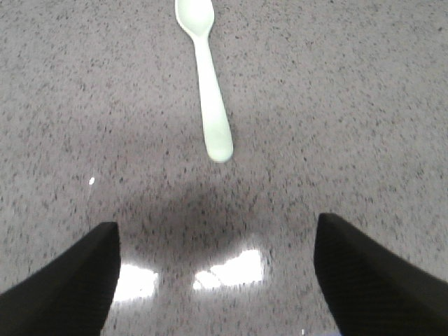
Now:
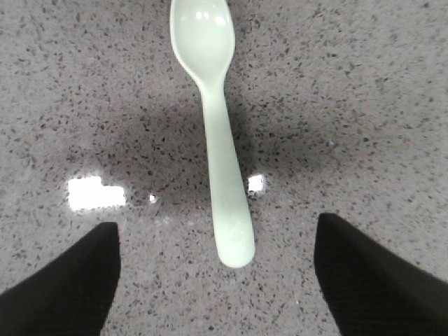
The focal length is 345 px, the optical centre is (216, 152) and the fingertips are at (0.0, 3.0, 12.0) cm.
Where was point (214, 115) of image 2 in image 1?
[202, 55]
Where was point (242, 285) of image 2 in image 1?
[225, 179]
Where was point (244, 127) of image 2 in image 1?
[223, 69]
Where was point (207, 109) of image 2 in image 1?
[198, 51]
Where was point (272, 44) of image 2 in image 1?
[238, 21]
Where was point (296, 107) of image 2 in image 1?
[256, 58]
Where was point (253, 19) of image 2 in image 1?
[225, 7]
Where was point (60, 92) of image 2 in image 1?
[106, 45]
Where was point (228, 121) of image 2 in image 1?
[211, 60]
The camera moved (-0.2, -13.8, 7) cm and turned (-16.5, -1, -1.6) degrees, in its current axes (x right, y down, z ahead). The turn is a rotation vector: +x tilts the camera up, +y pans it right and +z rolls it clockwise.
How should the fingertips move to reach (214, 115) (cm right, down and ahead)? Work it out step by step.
Match in image 1: (202, 55)
Lens distortion: small
Corrected for the turn = (202, 55) rotated by (16.5, 1, 1.6) degrees = (211, -66)
Shift in y = -66 - 115 = -181 px
Pixels from centre = -66 - 152 = -218 px
Depth = (focal length * move down - pixels from centre * move ahead) / shift = (345 * (-13.8) - (-218) * 7) / (-181) = (-4761 - (-1526)) / (-181) = -3235 / (-181) = 17.9 cm
Right of the camera = (x - centre x) * depth / focal length = (214 - 216) * 17.9 / 345 = -0.1 cm
Down from the camera = (y - centre y) * depth / focal length = (115 - 152) * 17.9 / 345 = -1.9 cm
Offset = (right, down, depth) - fingertips = (-0.1, -1.9, 17.9) - (0.0, 3.0, 12.0) = (-0.1, -4.9, 5.9) cm
Between the fingers? no
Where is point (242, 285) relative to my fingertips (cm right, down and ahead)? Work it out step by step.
Match in image 1: (225, 179)
Lens distortion: small
Corrected for the turn = (225, 179) rotated by (16.5, 1, 1.6) degrees = (232, 79)
Shift in y = 79 - 285 = -206 px
Pixels from centre = 79 - 152 = -73 px
Depth = (focal length * move down - pixels from centre * move ahead) / shift = (345 * (-13.8) - (-73) * 7) / (-206) = (-4761 - (-511)) / (-206) = -4250 / (-206) = 20.6 cm
Right of the camera = (x - centre x) * depth / focal length = (242 - 216) * 20.6 / 345 = 1.6 cm
Down from the camera = (y - centre y) * depth / focal length = (285 - 152) * 20.6 / 345 = 7.9 cm
Offset = (right, down, depth) - fingertips = (1.6, 7.9, 20.6) - (0.0, 3.0, 12.0) = (1.6, 4.9, 8.6) cm
Between the fingers? no
